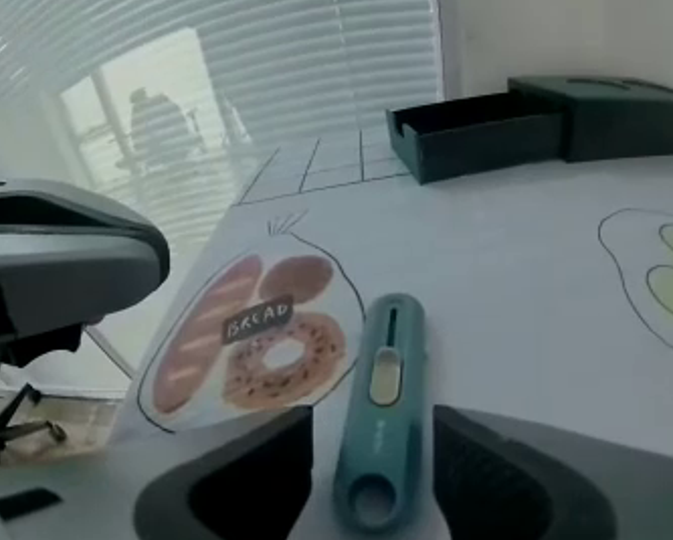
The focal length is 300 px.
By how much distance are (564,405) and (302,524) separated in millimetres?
112

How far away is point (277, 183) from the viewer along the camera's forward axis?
1.147 feet

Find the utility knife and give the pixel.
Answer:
(382,407)

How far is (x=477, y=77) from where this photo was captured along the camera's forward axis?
391 mm

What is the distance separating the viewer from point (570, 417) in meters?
0.094

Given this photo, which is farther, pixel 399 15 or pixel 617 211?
pixel 399 15

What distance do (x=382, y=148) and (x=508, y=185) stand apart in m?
0.179

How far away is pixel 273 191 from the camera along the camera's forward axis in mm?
332

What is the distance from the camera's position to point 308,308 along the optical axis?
0.180 meters

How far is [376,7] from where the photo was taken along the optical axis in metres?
0.373

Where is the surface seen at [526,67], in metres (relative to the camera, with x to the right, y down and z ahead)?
(0.290, -0.319, 0.367)

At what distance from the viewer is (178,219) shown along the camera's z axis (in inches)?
24.12

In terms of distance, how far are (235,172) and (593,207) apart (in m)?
0.547

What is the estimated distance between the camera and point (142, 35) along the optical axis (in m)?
0.397

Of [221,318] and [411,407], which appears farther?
[221,318]

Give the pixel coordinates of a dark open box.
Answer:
[554,122]

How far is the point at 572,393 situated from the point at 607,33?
0.575 meters

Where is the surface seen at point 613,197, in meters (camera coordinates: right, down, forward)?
(0.222, -0.059, 0.185)
